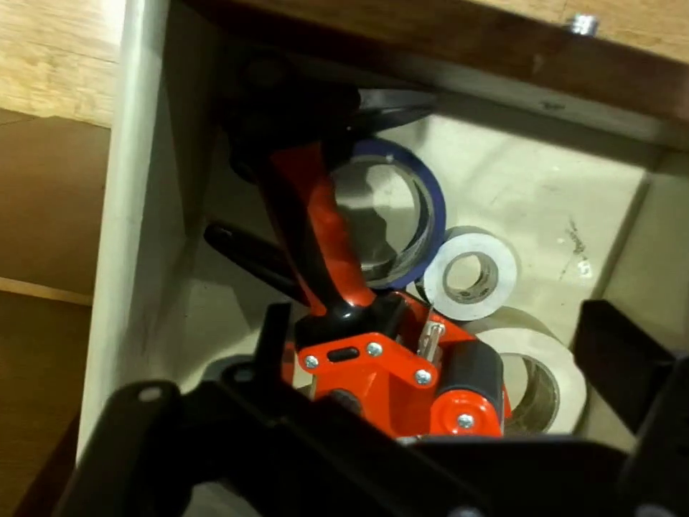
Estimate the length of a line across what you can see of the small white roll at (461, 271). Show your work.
Actual size ≈ 5.7 cm
Endpoints: (434, 254), (507, 299)
Apparent size = √((507 − 434)² + (299 − 254)²) = 86 px
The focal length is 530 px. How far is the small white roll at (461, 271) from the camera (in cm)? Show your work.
Distance from the camera = focal length × actual size / apparent size = 530 × 5.7 / 86 = 35.1 cm
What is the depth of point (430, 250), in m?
0.323
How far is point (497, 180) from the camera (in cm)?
33.2
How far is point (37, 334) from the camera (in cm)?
33.7
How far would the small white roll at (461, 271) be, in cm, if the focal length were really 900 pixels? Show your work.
Distance from the camera = focal length × actual size / apparent size = 900 × 5.7 / 86 = 59.7 cm
